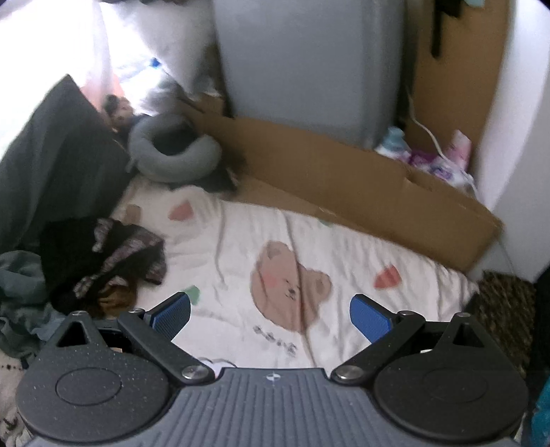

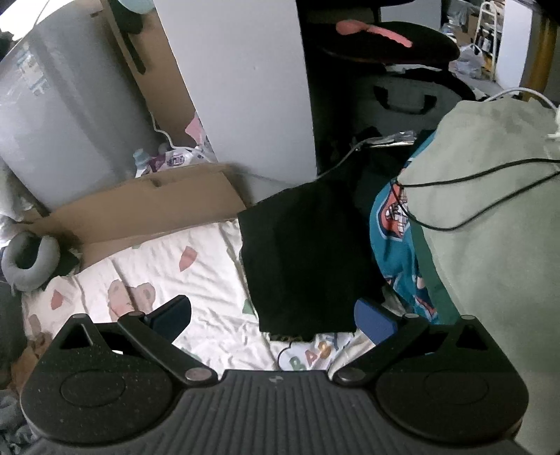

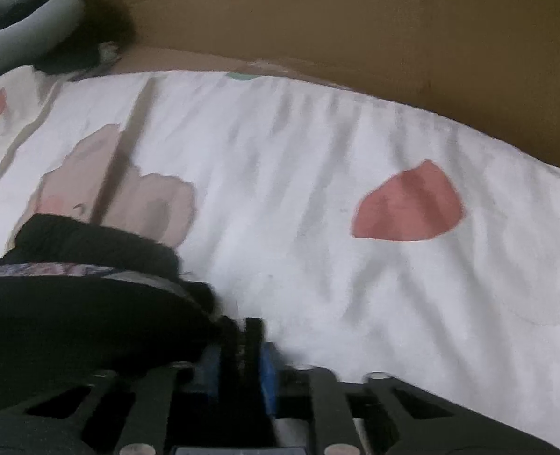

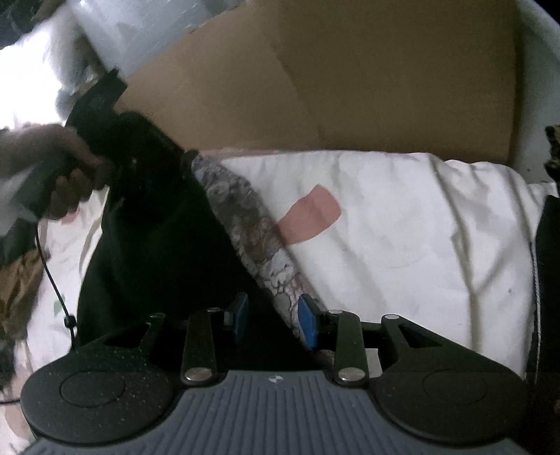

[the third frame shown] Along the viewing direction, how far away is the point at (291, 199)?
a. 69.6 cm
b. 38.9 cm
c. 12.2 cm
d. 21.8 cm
d
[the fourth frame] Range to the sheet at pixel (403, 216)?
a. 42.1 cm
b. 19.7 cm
b
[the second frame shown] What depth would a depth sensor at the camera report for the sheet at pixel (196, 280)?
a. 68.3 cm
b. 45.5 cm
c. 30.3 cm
a
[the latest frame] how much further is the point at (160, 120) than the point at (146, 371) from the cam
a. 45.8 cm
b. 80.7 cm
a
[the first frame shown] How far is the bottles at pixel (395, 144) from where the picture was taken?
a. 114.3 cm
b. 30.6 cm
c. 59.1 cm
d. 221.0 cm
c
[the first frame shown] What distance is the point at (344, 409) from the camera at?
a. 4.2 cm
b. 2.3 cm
a
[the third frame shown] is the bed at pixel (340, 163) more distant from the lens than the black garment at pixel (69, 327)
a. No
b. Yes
b
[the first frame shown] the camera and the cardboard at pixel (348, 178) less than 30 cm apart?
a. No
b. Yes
a
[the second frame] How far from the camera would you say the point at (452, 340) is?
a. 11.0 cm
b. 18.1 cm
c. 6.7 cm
c
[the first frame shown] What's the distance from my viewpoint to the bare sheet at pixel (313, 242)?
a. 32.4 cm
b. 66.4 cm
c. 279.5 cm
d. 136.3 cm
b
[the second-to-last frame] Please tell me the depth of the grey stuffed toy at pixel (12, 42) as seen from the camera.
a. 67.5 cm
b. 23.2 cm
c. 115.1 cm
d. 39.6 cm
d
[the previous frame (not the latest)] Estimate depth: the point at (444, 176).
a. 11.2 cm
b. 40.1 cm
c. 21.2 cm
c
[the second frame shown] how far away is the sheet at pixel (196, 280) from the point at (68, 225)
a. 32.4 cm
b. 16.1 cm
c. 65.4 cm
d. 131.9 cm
c
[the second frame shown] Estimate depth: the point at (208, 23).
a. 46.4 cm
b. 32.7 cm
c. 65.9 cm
b
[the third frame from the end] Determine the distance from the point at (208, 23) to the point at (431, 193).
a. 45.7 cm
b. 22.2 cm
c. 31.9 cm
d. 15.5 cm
a
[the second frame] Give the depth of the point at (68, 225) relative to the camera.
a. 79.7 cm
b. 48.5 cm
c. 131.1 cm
a
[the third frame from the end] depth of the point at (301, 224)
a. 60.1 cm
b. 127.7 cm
a
